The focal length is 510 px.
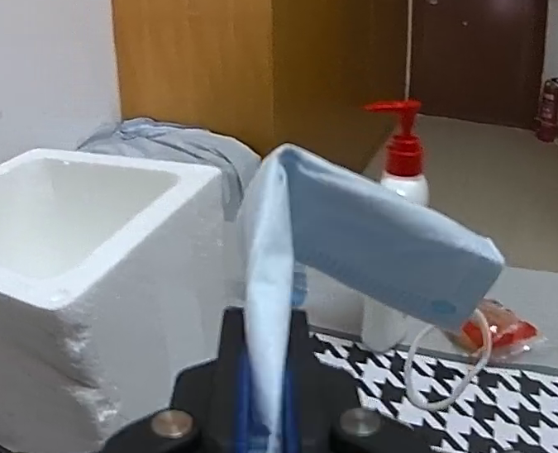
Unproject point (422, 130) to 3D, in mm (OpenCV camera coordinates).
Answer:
(1014, -670, 3440)

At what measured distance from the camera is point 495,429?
32.1cm

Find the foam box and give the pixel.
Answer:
(88, 241)

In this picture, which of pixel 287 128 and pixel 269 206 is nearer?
pixel 269 206

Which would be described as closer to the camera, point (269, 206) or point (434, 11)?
point (269, 206)

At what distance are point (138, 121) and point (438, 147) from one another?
211.3 cm

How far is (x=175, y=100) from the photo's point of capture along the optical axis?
160.6 centimetres

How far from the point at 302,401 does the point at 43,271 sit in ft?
1.15

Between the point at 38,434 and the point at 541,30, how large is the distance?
12.597 ft

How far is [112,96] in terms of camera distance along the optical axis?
1.65 meters

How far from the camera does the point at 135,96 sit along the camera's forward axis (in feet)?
5.45

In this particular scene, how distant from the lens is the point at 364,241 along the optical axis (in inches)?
5.55

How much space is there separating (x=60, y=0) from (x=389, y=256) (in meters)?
1.52

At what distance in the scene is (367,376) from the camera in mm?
381

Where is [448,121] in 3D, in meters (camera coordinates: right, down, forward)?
(1.279, -0.771, 3.608)

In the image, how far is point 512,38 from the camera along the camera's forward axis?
324.0 centimetres

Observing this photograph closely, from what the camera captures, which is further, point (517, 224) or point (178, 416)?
point (517, 224)

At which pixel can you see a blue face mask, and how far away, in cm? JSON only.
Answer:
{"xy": [361, 233], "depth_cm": 14.0}

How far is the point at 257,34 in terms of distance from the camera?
1392 millimetres
